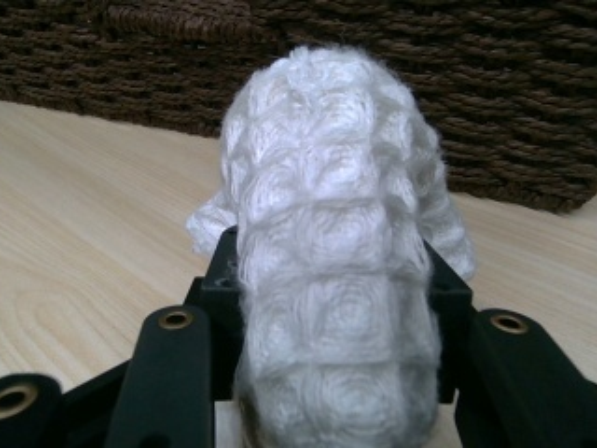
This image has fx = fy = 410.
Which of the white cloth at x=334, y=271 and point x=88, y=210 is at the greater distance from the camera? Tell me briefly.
Looks like point x=88, y=210.
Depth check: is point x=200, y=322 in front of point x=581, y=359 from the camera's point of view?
Yep
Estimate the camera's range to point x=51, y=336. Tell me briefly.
Close to 16.1 cm.
